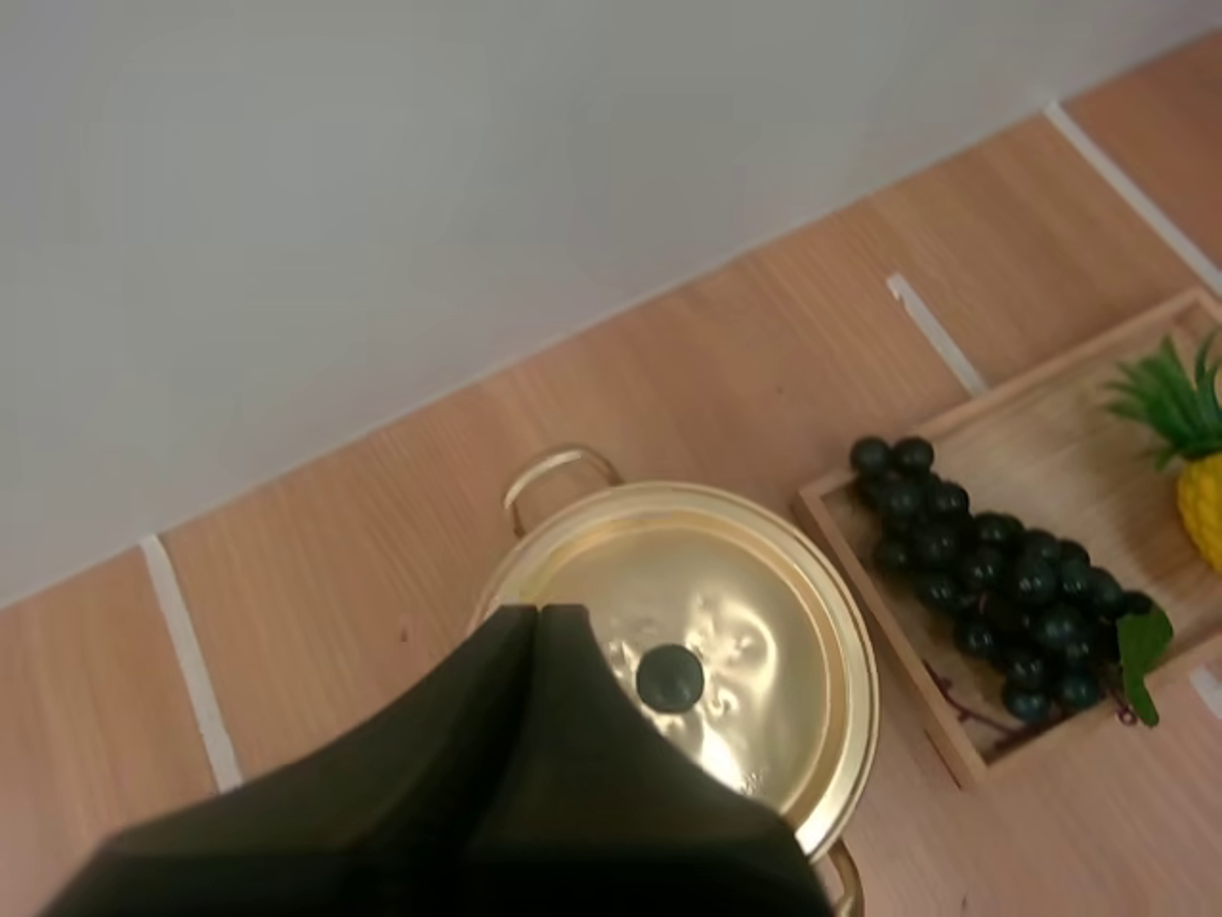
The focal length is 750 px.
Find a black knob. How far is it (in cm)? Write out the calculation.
Location: (669, 677)
Edge pixels: (634, 679), (705, 679)
Apparent size = 705 - 634 = 71 px
Physical size ≈ 2.8 cm
Depth = focal length · physical size / apparent size = 750 · 2.8 / 71 = 29.6 cm
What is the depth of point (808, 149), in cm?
39.7
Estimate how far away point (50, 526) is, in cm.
35.8
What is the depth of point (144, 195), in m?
0.231
